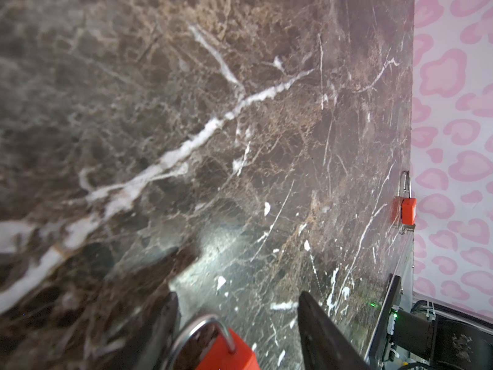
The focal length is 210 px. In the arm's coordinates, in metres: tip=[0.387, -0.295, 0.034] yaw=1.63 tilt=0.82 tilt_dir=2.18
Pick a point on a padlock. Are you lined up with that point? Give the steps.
Padlock: at (230, 355)
Spot straight below the gripper: (206, 284)
Offset right in the picture: about 0.000 m
Offset up in the picture: about -0.026 m
Picture right, in the arm's axes = (cos(yaw), sin(yaw)) = (cos(1.63), sin(1.63)) = (-0.059, 0.998)
Picture up, in the arm's axes = (-sin(yaw), cos(yaw)) = (-0.998, -0.059)
Move = offset right * picture right + offset up * picture up = 0.000 * (-0.059, 0.998) + (-0.026) * (-0.998, -0.059) = (0.026, 0.002) m
Goal = tip + move = (0.387, -0.295) + (0.026, 0.002) = (0.413, -0.293) m
Length of the move = sqrt(0.026^2 + 0.002^2) = 0.026 m
Lined up (within 0.02 m)? 0.026 >= 0.02, so no
